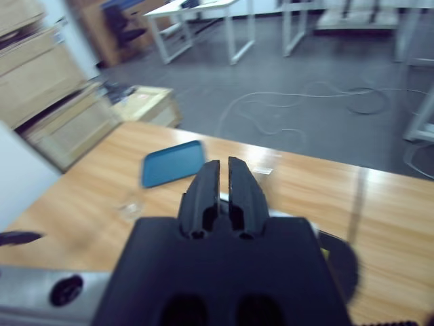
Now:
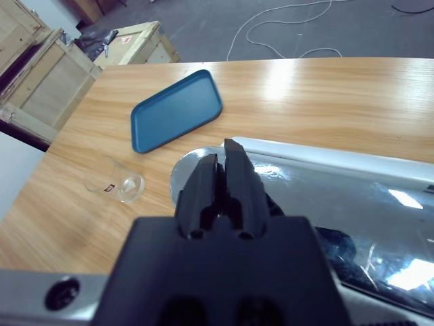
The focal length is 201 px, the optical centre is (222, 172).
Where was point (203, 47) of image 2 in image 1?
[202, 109]
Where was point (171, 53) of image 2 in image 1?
[177, 112]
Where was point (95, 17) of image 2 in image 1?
[114, 62]
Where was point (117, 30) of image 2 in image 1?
[136, 87]
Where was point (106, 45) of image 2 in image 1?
[124, 97]
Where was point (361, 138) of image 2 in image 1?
[280, 200]
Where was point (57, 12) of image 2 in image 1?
[82, 53]
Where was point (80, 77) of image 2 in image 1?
[101, 121]
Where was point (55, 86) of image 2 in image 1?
[79, 124]
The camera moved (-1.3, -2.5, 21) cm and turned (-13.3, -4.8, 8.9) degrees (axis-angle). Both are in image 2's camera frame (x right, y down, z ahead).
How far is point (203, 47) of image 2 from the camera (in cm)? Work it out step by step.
In image 1: (202, 109)
Lens distortion: small
Corrected for the turn = (202, 109) rotated by (13.3, 4.8, -8.9) degrees = (203, 57)
Disparity in y = 57 - 47 = 10 px
Pixels from centre = 57 - 172 = -115 px
Depth = (focal length * move down - pixels from centre * move ahead) / disparity = (201 * (-2.5) - (-115) * 21) / 10 = (-502.5 - (-2415)) / 10 = 1912.5 / 10 = 191.2 cm
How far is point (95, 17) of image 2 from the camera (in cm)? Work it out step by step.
In image 1: (114, 62)
Lens distortion: small
Corrected for the turn = (114, 62) rotated by (13.3, 4.8, -8.9) degrees = (99, 20)
Disparity in x = 99 - 95 = 4 px, too small to triangulate
Depth by eye ~ 326.7 cm
